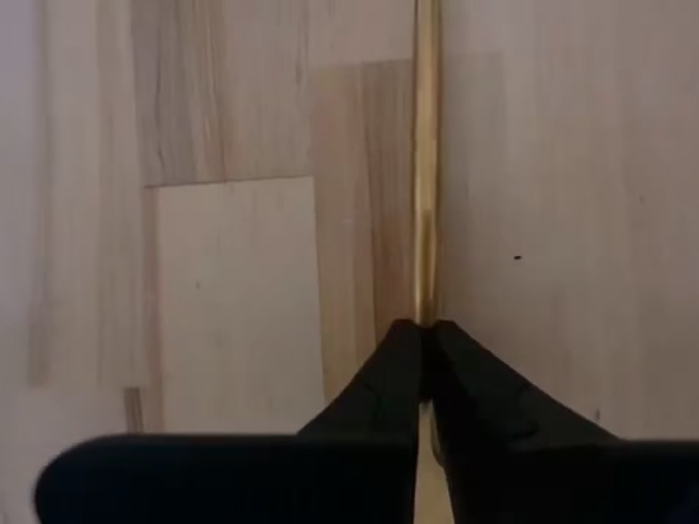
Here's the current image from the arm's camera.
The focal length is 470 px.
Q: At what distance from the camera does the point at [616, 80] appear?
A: 9.1 cm
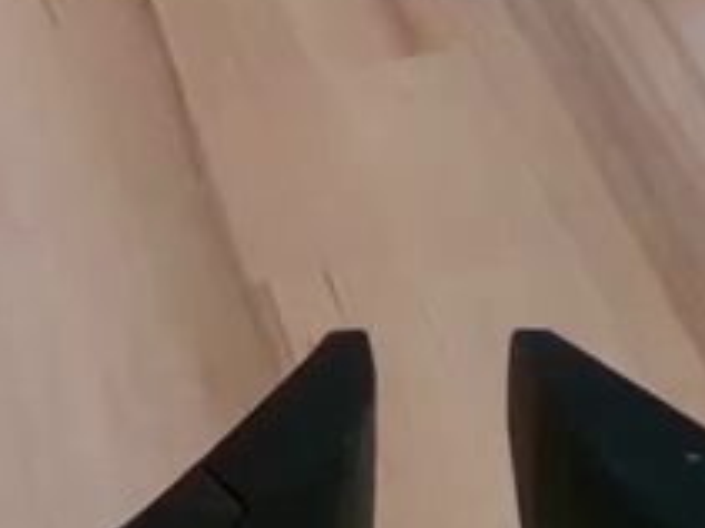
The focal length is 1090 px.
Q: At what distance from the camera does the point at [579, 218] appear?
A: 31.7 cm
